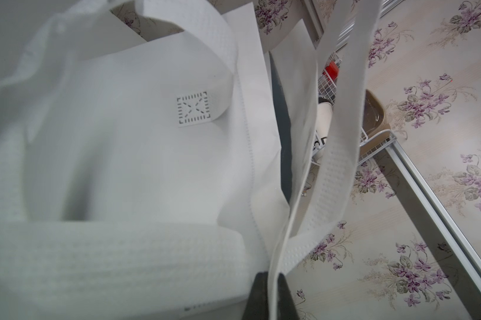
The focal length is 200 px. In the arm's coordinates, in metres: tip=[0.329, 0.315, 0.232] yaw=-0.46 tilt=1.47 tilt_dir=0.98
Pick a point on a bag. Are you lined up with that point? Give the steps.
Bag: at (150, 158)
Spot straight below the gripper: (267, 283)
Error right in the image ≈ -0.068 m
Error up in the image ≈ 0.054 m
Image right, in the arm's axes = (cos(yaw), sin(yaw)) = (cos(-0.46), sin(-0.46)) = (0.896, -0.444)
Image up, in the arm's axes = (-sin(yaw), cos(yaw)) = (0.444, 0.896)
Move = error right × image right + error up × image up = -0.068 × (0.896, -0.444) + 0.054 × (0.444, 0.896) = (-0.037, 0.079) m
Target = tip + move = (0.329, 0.315) + (-0.037, 0.079) = (0.292, 0.394) m
Distance to move = √((-0.037)² + 0.079²) = 0.087 m
Lined up (within 0.02 m)? 0.087 ≥ 0.02, so no
